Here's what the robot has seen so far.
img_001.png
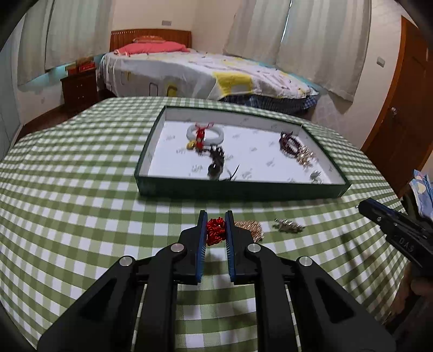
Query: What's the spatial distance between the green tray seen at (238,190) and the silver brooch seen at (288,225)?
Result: 8 centimetres
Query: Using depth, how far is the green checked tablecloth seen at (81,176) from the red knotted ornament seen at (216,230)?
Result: 21 centimetres
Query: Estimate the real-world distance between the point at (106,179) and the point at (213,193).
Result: 15 centimetres
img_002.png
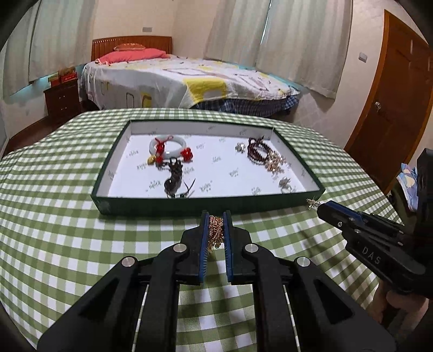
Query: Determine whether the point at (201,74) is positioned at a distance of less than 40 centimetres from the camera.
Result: Nope
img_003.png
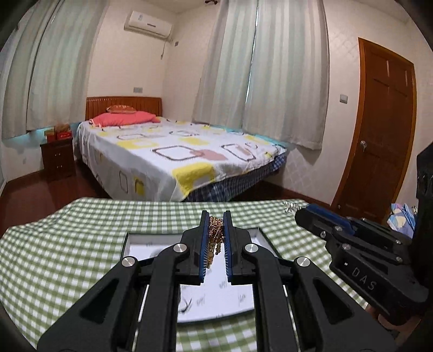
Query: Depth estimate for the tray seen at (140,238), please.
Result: 34 centimetres
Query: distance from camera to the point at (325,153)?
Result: 146 centimetres
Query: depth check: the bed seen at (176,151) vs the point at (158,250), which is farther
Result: The bed seen at (176,151)
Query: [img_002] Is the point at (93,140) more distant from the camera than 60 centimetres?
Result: Nope
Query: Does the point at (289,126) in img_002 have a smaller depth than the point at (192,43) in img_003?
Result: Yep
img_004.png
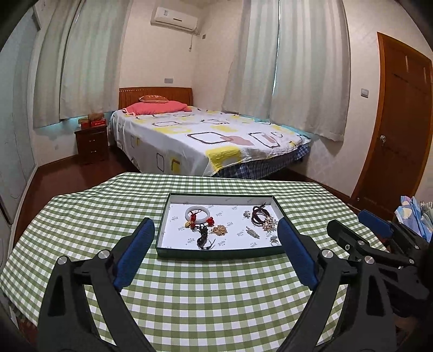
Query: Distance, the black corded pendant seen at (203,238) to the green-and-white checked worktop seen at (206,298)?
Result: 15 centimetres
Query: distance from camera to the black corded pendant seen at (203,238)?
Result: 37 centimetres
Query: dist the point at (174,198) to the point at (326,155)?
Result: 173 centimetres
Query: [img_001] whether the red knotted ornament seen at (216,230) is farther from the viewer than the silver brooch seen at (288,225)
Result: Nope
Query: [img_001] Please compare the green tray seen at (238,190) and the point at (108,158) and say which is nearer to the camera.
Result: The green tray seen at (238,190)
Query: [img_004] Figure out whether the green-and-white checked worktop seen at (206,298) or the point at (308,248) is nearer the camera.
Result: The point at (308,248)
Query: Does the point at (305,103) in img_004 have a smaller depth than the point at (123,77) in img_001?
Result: Nope
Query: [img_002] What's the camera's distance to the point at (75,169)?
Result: 21 centimetres
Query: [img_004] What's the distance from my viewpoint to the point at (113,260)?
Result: 7 centimetres
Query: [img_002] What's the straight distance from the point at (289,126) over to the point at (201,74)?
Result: 44 centimetres
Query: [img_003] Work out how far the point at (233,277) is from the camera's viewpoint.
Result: 7 centimetres
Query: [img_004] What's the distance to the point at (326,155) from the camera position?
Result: 155 centimetres
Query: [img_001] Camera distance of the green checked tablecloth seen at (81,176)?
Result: 19 centimetres
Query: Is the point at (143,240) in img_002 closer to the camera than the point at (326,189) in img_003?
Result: Yep
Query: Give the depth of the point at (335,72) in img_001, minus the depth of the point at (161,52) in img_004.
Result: -105 centimetres
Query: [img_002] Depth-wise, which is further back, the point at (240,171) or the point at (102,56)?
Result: The point at (102,56)
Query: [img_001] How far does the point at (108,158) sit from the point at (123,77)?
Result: 120 centimetres
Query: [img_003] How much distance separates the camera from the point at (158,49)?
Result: 219 centimetres
